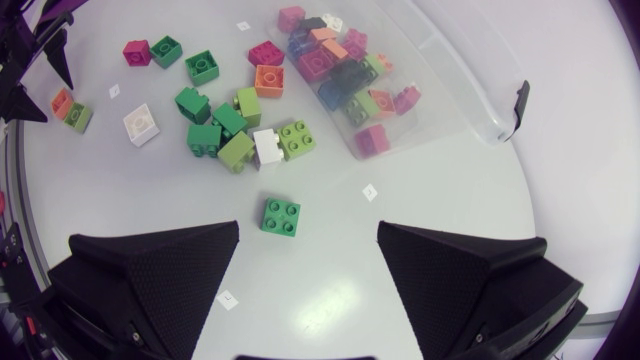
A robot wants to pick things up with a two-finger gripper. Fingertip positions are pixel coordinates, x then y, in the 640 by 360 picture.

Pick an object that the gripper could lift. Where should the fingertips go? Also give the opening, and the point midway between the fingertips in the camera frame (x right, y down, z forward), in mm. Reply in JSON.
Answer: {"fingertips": [[182, 82], [223, 63]], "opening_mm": 54, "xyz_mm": [-127, -113, 229]}

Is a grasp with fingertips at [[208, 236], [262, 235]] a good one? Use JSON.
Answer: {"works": false, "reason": "finger_hits_object"}

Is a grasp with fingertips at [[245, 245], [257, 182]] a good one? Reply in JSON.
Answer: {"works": false, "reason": "misses"}

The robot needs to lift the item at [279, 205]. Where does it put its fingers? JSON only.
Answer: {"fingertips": [[251, 211], [305, 223]]}

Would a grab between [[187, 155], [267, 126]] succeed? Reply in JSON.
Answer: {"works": true}

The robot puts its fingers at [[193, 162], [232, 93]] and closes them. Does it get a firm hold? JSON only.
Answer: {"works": true}

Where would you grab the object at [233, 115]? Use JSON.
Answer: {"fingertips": [[230, 101], [257, 177]]}

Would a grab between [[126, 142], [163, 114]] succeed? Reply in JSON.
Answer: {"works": true}

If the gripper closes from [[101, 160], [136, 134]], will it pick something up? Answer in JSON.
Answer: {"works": false, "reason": "finger_hits_object"}

